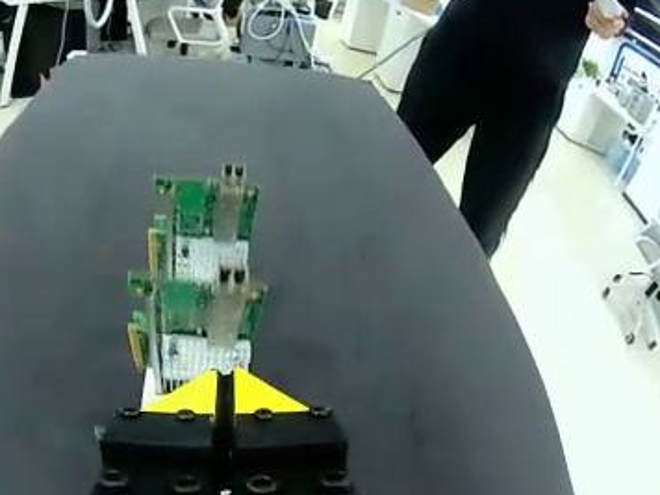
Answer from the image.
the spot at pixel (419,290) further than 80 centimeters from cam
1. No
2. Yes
1.
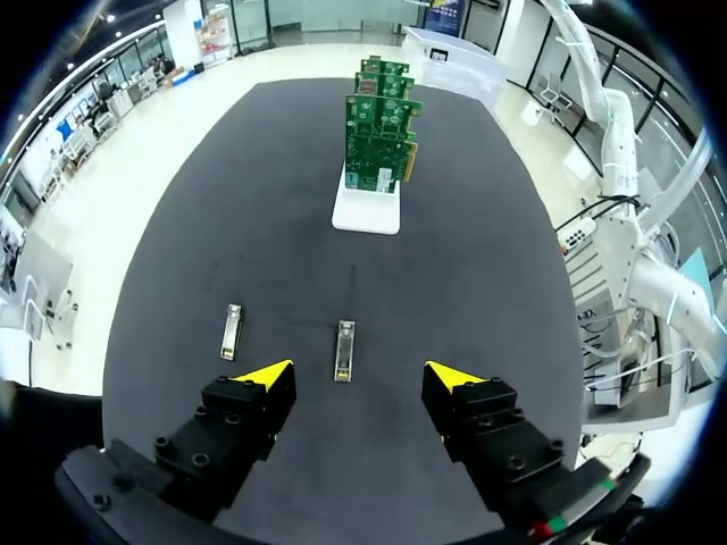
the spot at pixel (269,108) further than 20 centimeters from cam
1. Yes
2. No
1.
